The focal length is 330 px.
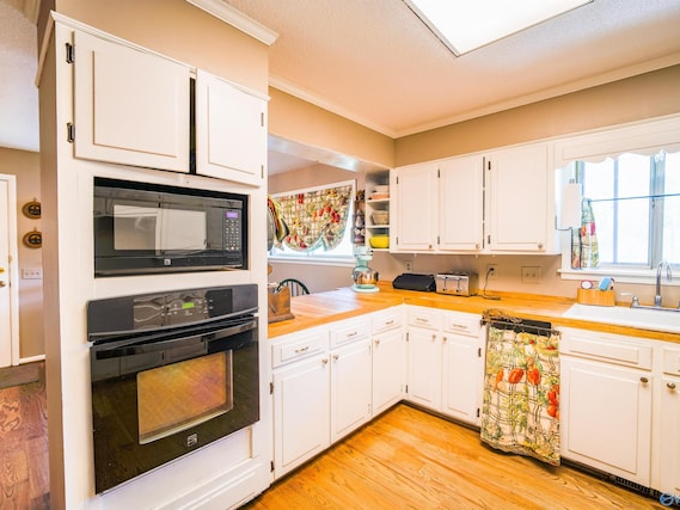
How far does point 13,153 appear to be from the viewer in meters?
3.56

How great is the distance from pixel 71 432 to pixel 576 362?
2.53 metres

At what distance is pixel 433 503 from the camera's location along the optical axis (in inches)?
69.9

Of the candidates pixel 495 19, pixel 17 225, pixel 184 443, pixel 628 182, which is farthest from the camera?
pixel 17 225

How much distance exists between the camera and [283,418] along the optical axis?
1819 millimetres

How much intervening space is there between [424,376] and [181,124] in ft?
7.90

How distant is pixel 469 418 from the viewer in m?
2.41

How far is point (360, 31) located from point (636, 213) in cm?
232

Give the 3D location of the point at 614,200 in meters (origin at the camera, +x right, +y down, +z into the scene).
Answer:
(2.04, -0.41, 2.53)

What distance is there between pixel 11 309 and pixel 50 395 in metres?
3.28

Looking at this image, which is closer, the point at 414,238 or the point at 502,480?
the point at 502,480

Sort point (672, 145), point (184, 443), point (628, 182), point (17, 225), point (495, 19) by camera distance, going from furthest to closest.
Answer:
point (17, 225), point (628, 182), point (672, 145), point (495, 19), point (184, 443)

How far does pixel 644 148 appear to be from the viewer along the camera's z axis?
218 centimetres

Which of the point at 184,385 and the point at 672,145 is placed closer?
the point at 184,385

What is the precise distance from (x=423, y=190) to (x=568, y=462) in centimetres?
220

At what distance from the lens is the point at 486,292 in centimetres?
295

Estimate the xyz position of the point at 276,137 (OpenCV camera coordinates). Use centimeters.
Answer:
(-44, -81, 224)

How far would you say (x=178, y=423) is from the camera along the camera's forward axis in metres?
1.39

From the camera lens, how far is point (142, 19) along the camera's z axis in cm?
128

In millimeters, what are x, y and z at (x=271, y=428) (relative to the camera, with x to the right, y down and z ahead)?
(-374, 939, 1758)

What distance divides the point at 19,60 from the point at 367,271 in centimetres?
286

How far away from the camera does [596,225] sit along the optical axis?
2580 mm

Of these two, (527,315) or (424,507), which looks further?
(527,315)
